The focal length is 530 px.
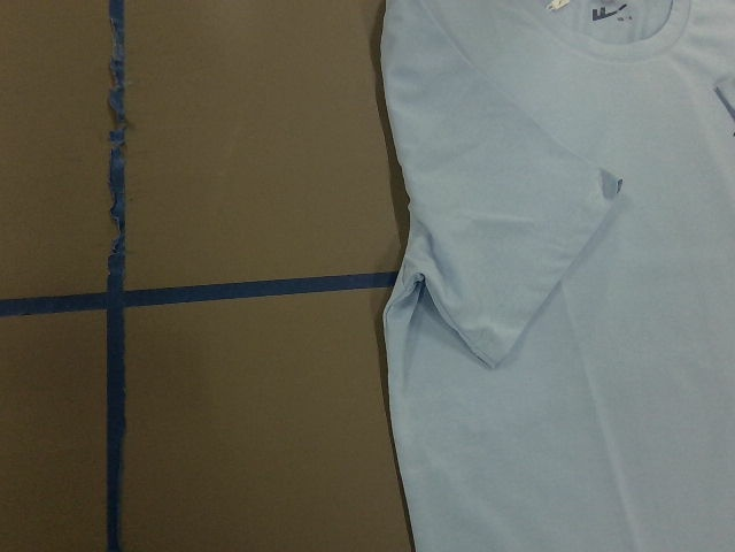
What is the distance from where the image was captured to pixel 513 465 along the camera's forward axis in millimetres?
332

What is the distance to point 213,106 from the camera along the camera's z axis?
14.47 inches

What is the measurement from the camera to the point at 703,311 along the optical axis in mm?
393

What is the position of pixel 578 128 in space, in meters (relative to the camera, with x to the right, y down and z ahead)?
(0.166, -0.119, 0.423)

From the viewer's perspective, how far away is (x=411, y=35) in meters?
0.418

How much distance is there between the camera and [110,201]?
1.095 ft

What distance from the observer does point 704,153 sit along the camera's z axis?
440 millimetres

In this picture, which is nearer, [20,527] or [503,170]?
[20,527]

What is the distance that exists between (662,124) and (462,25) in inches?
7.25

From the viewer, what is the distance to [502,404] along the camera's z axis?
1.123 feet

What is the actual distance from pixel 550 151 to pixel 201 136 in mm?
257

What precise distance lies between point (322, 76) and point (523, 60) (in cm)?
16.7

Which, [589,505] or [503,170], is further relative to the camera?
[503,170]

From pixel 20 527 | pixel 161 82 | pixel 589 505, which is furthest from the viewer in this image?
pixel 161 82

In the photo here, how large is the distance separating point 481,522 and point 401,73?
0.316 meters

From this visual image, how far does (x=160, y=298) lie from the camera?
1.057 ft

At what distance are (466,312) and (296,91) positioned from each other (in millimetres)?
198

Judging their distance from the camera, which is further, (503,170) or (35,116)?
(503,170)

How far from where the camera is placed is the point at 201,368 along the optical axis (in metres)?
0.315

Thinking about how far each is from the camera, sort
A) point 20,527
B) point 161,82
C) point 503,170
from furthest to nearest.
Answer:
point 503,170 → point 161,82 → point 20,527

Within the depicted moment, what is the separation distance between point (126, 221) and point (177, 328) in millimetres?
76

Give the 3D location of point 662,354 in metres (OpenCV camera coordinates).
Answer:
(0.207, 0.053, 0.376)

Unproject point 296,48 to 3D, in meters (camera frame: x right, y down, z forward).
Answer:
(-0.053, -0.170, 0.395)
